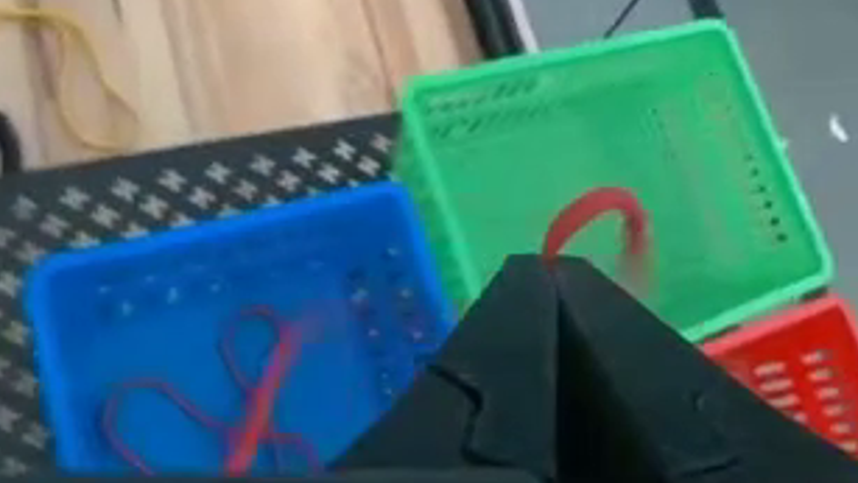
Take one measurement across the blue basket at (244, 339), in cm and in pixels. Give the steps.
Real span ≈ 11.3 cm
Edges: (42, 394), (445, 303)
Apparent span = sqrt((445 - 42)^2 + (394 - 303)^2) = 413 px
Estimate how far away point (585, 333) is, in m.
0.082
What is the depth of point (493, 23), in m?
0.548
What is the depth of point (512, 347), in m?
0.078
